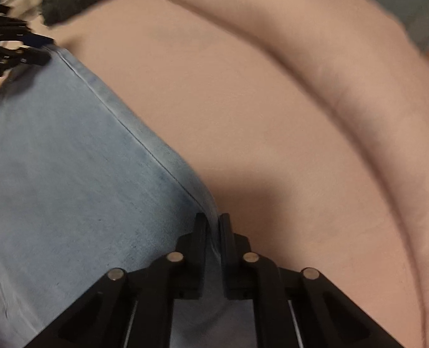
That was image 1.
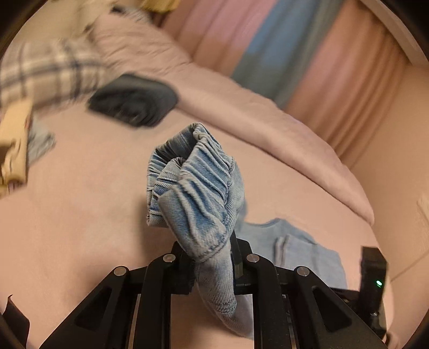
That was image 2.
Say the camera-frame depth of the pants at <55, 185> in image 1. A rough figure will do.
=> Close to 11 centimetres.
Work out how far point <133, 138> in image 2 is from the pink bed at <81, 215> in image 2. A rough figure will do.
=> Close to 20 centimetres.
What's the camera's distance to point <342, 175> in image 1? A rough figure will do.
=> Looks like 13 centimetres.
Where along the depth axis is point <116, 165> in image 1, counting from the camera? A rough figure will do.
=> About 12 centimetres.
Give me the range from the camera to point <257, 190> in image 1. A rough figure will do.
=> 12 centimetres.
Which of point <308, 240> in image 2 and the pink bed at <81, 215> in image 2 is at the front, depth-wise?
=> The closer one is the pink bed at <81, 215> in image 2.
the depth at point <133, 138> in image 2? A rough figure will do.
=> Maybe 31 centimetres.
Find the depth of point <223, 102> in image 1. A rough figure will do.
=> Its depth is about 14 centimetres.
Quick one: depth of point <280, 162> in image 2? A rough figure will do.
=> Point <280, 162> in image 2 sits about 56 centimetres away.
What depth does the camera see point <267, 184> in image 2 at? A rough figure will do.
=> I'd say 41 centimetres.
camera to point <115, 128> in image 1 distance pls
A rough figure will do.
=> 12 centimetres from the camera.
